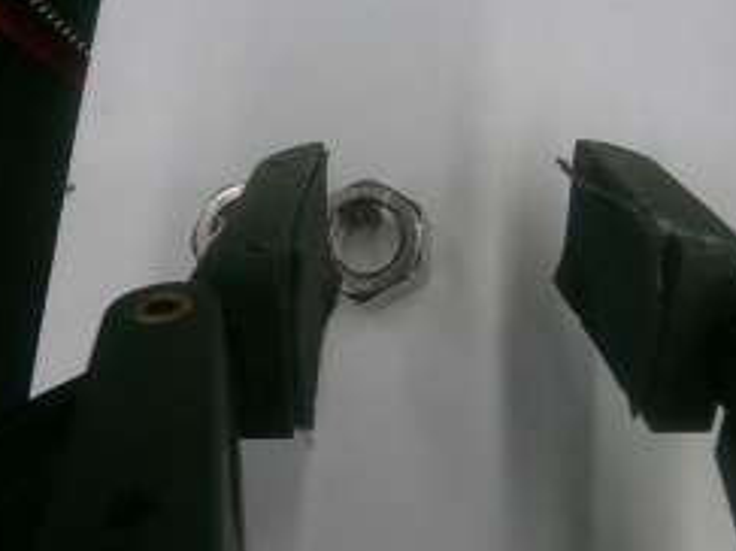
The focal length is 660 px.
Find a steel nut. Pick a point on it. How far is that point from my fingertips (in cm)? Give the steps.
Where the fingertips would meet: pixel (454, 250), depth ≈ 11.2 cm
Steel nut: pixel (368, 204), depth ≈ 12.1 cm
Ahead = object depth − fingertip depth = 12.1 − 11.2 = 0.9 cm
Right of the fingertips ≈ -1.5 cm
Down from the fingertips ≈ -0.8 cm
Total distance = √(ahead² + right² + down²) = √(0.9² + (-1.5)² + (-0.8)²) = 1.9 cm
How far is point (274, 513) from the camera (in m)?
0.119
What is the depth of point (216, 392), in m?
0.060
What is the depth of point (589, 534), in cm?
11.0
